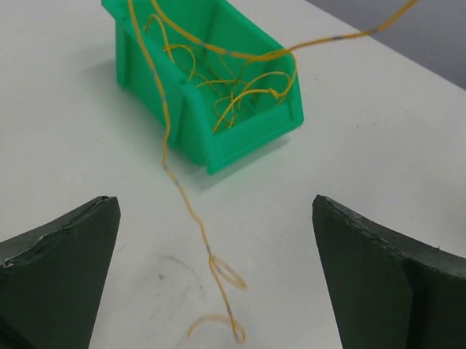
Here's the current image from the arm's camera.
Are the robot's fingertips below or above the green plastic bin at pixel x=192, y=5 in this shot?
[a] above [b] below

b

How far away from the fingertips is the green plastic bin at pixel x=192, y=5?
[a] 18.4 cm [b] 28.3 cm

b

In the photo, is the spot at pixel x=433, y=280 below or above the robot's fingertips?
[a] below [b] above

a

